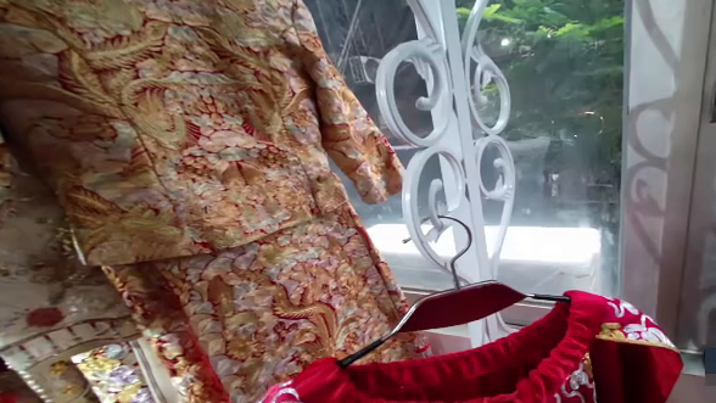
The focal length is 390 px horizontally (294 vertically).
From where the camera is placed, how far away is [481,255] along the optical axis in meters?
0.379

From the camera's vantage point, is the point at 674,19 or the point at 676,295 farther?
the point at 676,295

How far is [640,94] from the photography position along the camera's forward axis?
46.7 cm

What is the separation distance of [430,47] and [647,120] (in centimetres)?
37.5

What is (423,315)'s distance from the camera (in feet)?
1.029

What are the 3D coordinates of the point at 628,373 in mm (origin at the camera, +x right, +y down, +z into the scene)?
(298, 256, 357)

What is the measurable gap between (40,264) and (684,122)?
0.786 metres

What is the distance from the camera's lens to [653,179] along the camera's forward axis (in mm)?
493

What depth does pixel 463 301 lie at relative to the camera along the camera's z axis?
1.026 ft

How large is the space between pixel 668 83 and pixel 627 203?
0.714ft

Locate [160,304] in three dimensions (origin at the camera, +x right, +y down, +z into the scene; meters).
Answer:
(-0.220, 0.162, 0.493)

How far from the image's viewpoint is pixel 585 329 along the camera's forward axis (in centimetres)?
32.5

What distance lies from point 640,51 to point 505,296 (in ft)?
1.486

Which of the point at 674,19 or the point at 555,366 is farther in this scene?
the point at 674,19

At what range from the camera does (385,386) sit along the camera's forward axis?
341 mm

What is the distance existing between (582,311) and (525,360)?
91 millimetres

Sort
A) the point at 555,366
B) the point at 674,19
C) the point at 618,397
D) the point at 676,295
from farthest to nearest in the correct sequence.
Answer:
the point at 676,295
the point at 674,19
the point at 618,397
the point at 555,366

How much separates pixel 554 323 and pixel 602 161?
361mm

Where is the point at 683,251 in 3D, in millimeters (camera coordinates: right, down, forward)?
(495, 101, 499)

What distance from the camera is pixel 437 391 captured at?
34.7 cm

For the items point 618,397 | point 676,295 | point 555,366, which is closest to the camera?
point 555,366

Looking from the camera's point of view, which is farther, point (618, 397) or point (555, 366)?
point (618, 397)

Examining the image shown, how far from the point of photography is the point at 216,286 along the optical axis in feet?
1.660
